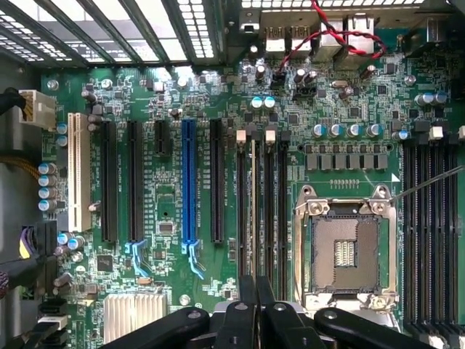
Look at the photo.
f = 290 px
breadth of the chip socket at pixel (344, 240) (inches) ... 1.9
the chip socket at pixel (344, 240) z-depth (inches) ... 8.4
